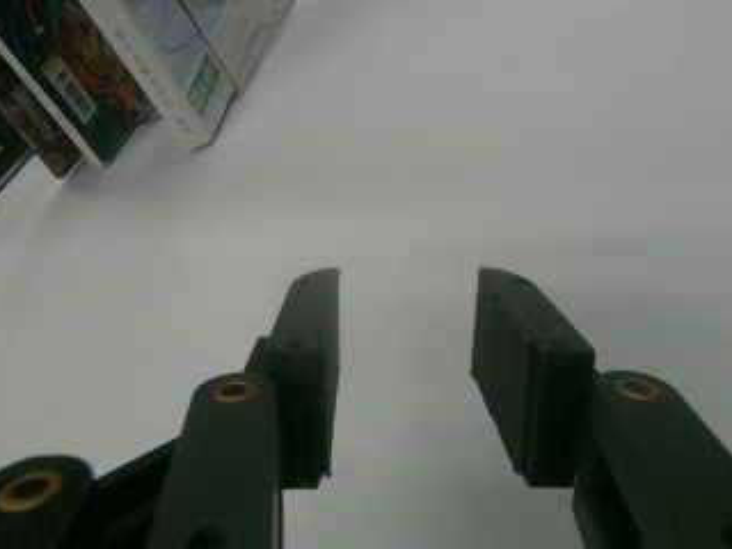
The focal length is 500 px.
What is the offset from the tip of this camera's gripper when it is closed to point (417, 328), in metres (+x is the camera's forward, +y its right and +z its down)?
(0.051, 0.009, 0.011)

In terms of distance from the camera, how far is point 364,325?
0.17 metres

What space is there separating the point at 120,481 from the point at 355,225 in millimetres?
153

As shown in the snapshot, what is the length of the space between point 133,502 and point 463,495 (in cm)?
8.9

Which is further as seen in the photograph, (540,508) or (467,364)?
(467,364)

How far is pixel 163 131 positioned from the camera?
332 mm

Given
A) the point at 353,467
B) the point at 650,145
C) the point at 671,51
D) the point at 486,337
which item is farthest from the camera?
the point at 671,51

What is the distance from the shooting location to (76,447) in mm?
188

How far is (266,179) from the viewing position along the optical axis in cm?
25.0

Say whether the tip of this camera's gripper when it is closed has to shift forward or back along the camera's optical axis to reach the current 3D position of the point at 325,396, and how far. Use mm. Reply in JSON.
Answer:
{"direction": "back", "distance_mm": 35}

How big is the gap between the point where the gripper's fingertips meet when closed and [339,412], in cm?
5.9

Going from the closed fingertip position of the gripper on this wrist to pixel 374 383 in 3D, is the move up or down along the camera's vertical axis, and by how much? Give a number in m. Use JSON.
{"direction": "down", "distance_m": 0.028}

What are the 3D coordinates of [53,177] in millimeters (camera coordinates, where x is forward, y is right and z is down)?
(358, -227, -71)

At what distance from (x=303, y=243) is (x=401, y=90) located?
0.331ft

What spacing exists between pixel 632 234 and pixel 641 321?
0.03m

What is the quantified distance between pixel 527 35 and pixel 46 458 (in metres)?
0.26

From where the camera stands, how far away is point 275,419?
0.210 ft

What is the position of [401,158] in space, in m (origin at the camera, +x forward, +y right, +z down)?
(0.219, 0.016, -0.051)

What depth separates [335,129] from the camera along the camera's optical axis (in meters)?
0.25

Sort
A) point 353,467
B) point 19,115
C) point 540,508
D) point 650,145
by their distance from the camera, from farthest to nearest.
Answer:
1. point 19,115
2. point 650,145
3. point 353,467
4. point 540,508

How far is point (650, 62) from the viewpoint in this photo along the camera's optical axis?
0.650ft

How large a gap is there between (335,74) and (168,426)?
0.21m

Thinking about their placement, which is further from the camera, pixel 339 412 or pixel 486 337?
pixel 339 412

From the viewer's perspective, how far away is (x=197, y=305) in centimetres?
21.1

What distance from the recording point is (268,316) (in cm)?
19.2

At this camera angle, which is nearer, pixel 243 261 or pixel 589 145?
pixel 589 145

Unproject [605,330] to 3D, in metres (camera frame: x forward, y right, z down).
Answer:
(0.140, 0.067, 0.016)
